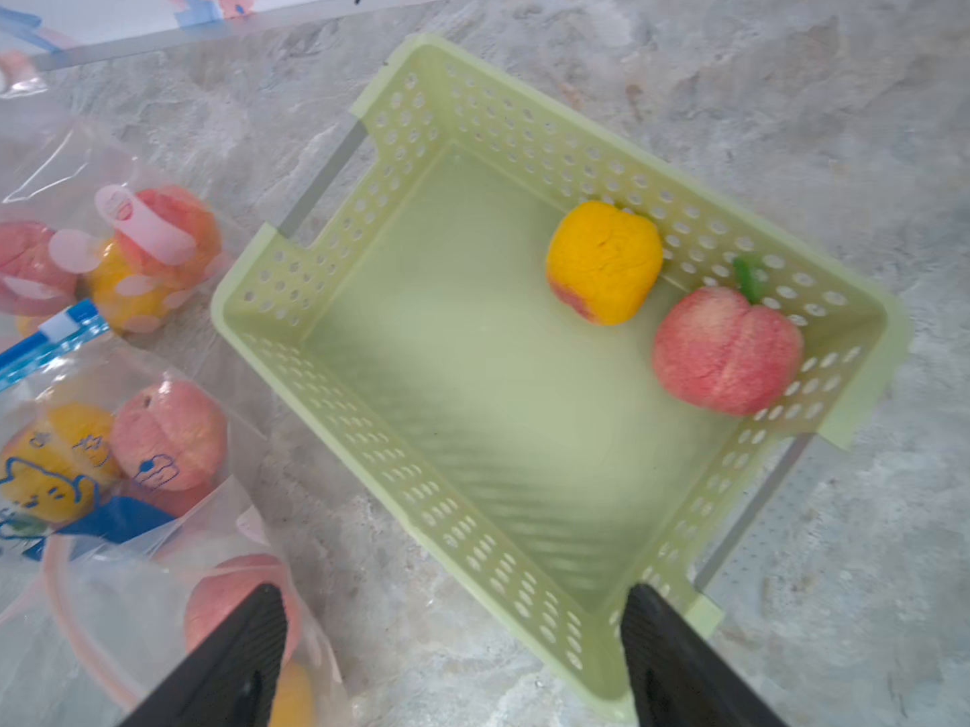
Input: Is there more horizontal room between the yellow fruit located at (58, 465) and the left edge of the photo than between it and the right edge?
Output: no
Input: If the arm picks up objects in order from the left of the image to the right, which does it grab first, the yellow fruit located at (58, 465) or the peach located at (729, 348)?
Output: the yellow fruit
